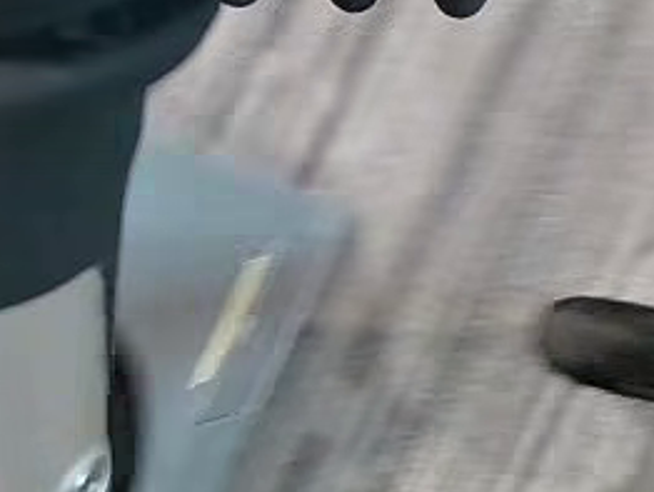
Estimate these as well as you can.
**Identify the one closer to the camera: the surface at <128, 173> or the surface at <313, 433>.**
The surface at <128, 173>.

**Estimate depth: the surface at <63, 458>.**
0.077 m.

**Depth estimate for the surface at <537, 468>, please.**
0.586 m.

